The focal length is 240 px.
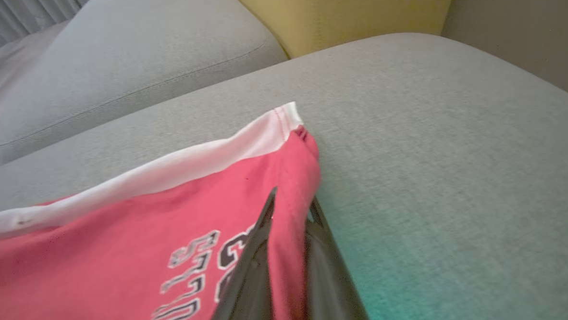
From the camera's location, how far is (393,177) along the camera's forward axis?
0.148 meters

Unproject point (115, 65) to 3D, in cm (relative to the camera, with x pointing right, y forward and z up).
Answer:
(-29.2, 42.1, 16.4)

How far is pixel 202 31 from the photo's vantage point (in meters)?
0.462

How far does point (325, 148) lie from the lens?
0.568ft

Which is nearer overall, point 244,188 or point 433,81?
point 244,188

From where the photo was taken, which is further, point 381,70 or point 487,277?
point 381,70

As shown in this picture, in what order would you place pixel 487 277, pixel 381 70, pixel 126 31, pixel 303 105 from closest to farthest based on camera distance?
pixel 487 277 < pixel 303 105 < pixel 381 70 < pixel 126 31

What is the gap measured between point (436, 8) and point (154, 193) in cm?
52.4

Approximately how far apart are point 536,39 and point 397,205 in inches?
18.32

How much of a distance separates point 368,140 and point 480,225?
84 millimetres

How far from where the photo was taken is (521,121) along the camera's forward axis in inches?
6.66

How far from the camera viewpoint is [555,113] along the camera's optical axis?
0.172m

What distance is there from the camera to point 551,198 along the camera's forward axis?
126 millimetres

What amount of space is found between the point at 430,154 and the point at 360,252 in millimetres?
87

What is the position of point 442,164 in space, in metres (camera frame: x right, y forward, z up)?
(0.103, 0.151, -0.003)

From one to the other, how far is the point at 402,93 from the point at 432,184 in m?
0.100

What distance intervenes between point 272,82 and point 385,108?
121mm

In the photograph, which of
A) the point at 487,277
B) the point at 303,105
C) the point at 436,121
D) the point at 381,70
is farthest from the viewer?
the point at 381,70

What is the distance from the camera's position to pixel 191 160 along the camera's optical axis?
0.479 ft

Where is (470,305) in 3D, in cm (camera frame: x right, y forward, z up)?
(8.4, 9.9, -6.5)

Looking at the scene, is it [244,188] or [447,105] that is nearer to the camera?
[244,188]

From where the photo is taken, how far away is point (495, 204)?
12.8 cm

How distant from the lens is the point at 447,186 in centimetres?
13.9
